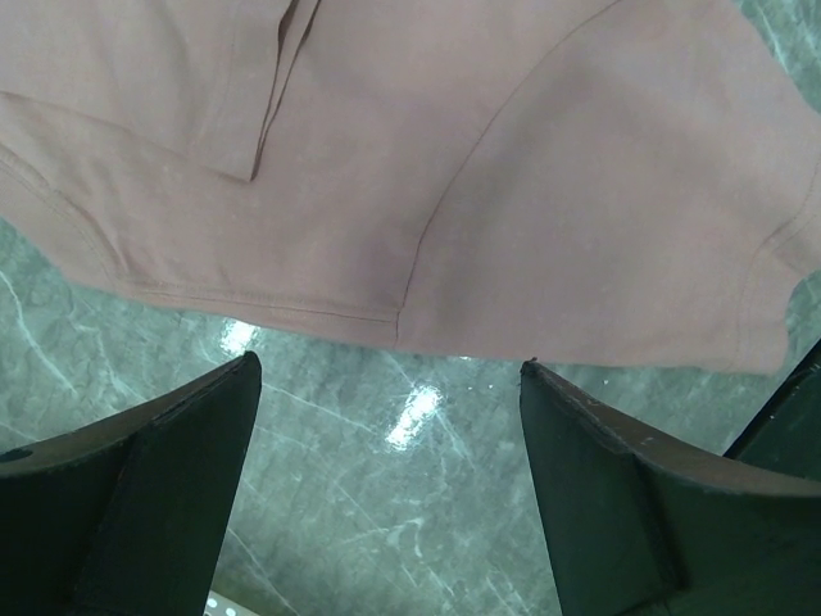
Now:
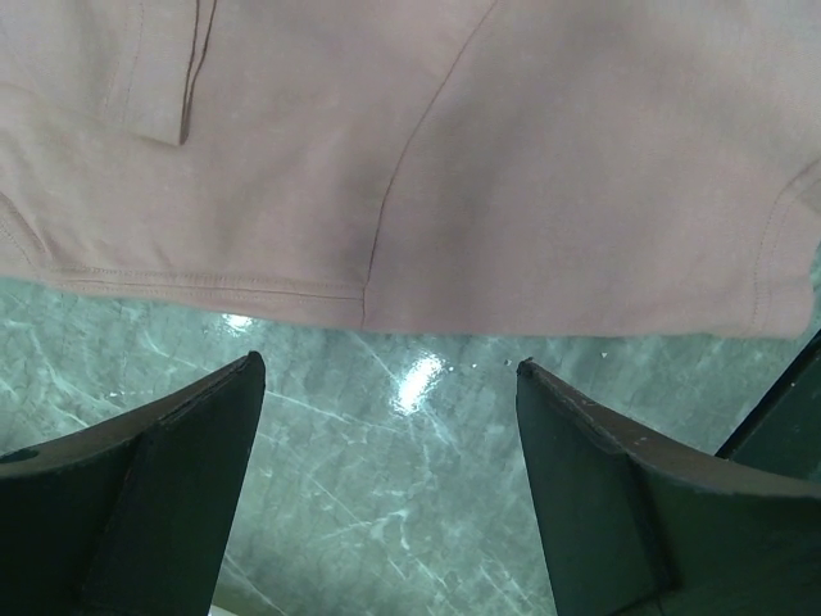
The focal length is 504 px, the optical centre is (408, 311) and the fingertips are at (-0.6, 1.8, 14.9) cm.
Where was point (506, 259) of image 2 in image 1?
[523, 294]
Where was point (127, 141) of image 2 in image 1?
[205, 176]
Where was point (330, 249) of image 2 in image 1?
[371, 277]
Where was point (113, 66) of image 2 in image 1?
[202, 113]
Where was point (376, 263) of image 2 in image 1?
[411, 292]
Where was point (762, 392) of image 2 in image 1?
[745, 422]
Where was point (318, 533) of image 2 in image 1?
[339, 537]
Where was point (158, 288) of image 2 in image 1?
[217, 302]
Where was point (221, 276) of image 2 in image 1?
[273, 296]
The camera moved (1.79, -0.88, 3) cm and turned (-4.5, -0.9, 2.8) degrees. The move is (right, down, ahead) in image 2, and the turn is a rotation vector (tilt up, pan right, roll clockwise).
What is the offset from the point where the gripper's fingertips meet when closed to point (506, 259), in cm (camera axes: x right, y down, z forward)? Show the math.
Same point in image 1: (523, 294)
Lens distortion: small
Corrected for the turn = (523, 294) rotated by (4.5, 0.9, -2.8) degrees = (530, 248)
Shift in x = 530 - 506 = 24 px
Pixels from centre = 530 - 408 = 122 px
Depth = (focal length * move right - pixels from centre * move ahead) / shift = (504 * 1.79 - 122 * 3) / 24 = (902.16 - 366) / 24 = 536.16 / 24 = 22.3 cm
Right of the camera = (x - centre x) * depth / focal length = (506 - 408) * 22.3 / 504 = 4.3 cm
Down from the camera = (y - centre y) * depth / focal length = (259 - 311) * 22.3 / 504 = -2.3 cm
From the fingertips = (right, down, depth) - fingertips = (4.3, -2.3, 22.3) - (-0.6, 1.8, 14.9) = (4.9, -4.1, 7.4) cm
Between the fingers? no
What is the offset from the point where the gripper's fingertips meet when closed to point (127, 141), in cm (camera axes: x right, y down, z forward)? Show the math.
Same point in image 1: (205, 176)
Lens distortion: small
Corrected for the turn = (205, 176) rotated by (4.5, 0.9, -2.8) degrees = (202, 144)
Shift in x = 202 - 127 = 75 px
Pixels from centre = 202 - 408 = -206 px
Depth = (focal length * move right - pixels from centre * move ahead) / shift = (504 * 1.79 - (-206) * 3) / 75 = (902.16 - (-618)) / 75 = 1520.16 / 75 = 20.3 cm
Right of the camera: about -11.5 cm
Down from the camera: about -6.9 cm
From the fingertips = (right, down, depth) - fingertips = (-11.5, -6.9, 20.3) - (-0.6, 1.8, 14.9) = (-10.9, -8.7, 5.4) cm
Between the fingers? no
